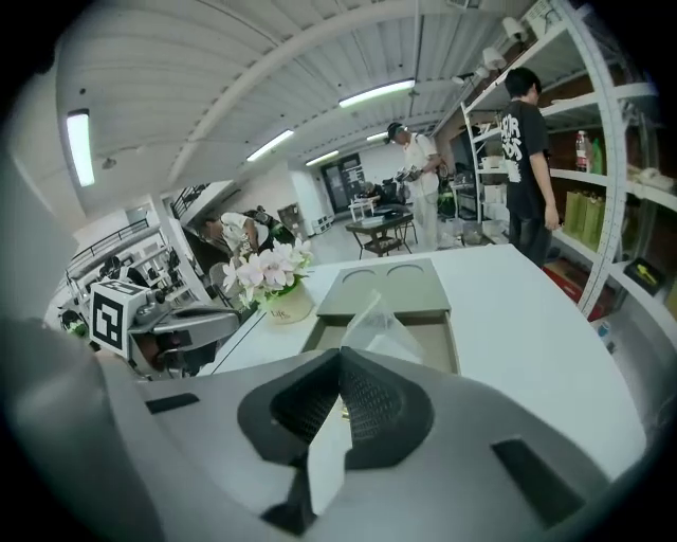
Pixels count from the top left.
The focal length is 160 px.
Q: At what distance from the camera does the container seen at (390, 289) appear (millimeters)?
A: Roughly 305 mm.
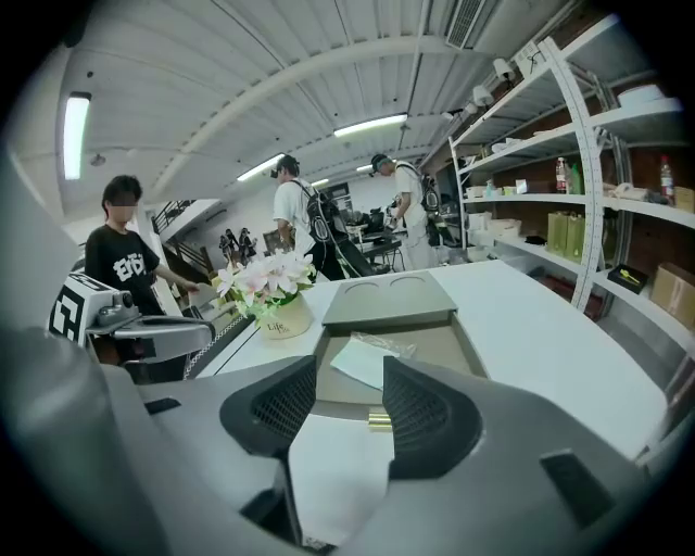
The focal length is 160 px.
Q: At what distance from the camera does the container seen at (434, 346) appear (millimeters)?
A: Roughly 231 mm.
